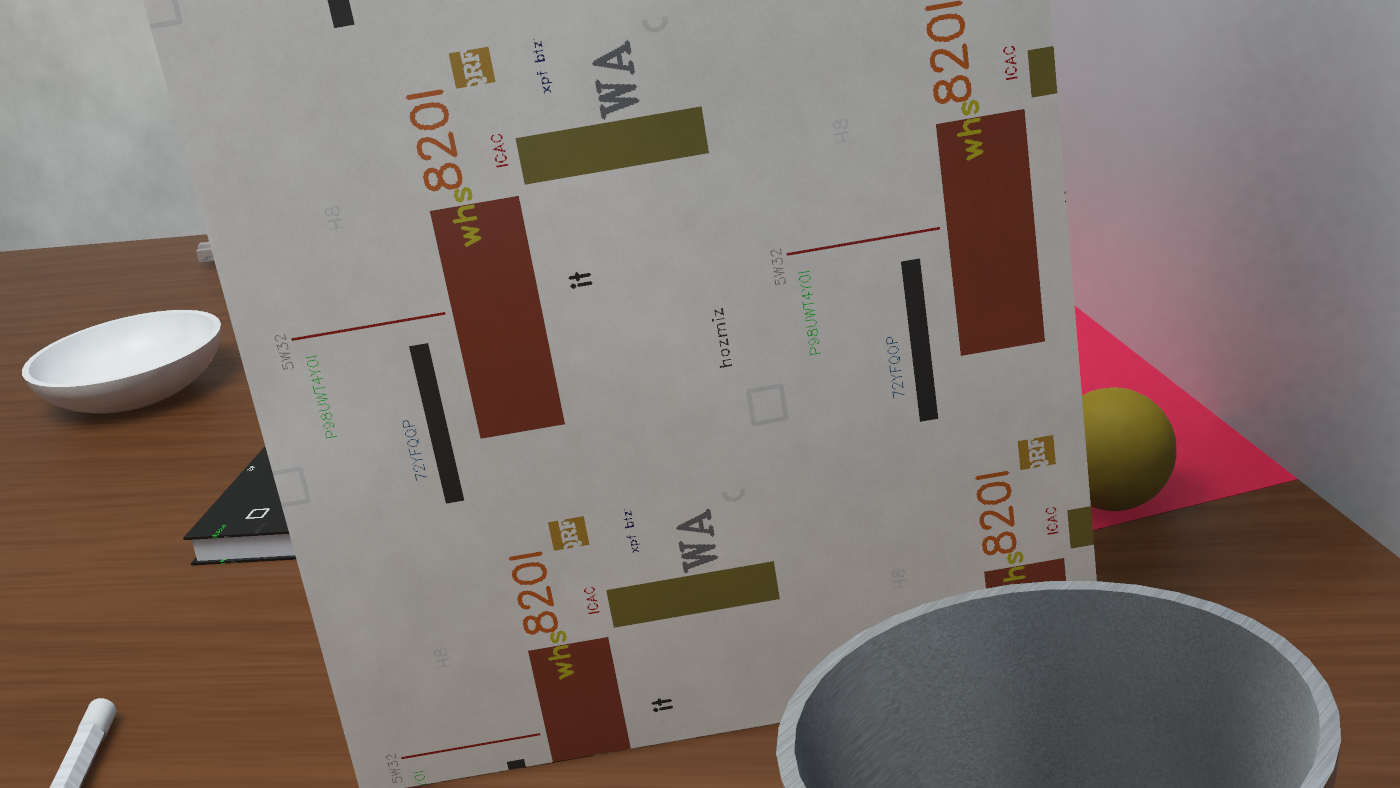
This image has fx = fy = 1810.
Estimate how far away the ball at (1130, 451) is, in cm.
57.2
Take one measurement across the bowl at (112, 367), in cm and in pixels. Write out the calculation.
True size ≈ 8.3 cm
Edge pixels: (32, 389), (219, 339)
Size in the image = √((219 − 32)² + (389 − 339)²) = 194 px
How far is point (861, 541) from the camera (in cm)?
48.5
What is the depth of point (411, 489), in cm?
47.0
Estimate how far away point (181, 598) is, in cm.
63.6
